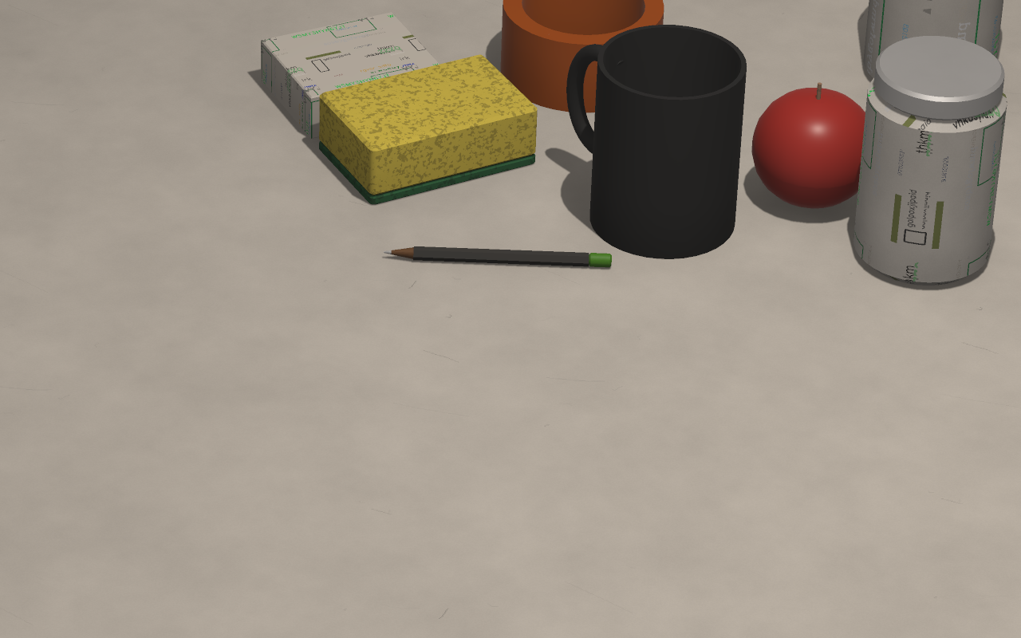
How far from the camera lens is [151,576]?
2034mm

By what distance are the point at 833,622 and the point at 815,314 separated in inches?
11.07

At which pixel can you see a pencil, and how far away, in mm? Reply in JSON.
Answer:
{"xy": [504, 256], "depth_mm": 2283}

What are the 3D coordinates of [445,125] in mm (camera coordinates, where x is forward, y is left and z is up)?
(2336, 38, 114)

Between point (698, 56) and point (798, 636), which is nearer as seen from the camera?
point (798, 636)

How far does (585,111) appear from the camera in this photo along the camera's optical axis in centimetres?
234.8

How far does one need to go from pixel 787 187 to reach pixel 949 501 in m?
0.280

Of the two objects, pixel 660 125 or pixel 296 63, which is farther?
pixel 296 63

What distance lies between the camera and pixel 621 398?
7.149ft

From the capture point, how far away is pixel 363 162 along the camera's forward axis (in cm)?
232.8

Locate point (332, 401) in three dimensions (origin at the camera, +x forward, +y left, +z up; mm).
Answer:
(2168, 97, -45)

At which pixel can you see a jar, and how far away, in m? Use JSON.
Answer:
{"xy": [930, 160], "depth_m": 2.229}

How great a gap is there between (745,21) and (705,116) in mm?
295

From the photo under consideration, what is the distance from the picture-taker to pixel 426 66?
2.412 m

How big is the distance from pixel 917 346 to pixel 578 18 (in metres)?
0.381

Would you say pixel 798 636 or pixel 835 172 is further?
pixel 835 172

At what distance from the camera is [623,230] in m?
2.295

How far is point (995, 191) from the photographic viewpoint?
2.269m

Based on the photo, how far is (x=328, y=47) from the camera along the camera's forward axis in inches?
95.58
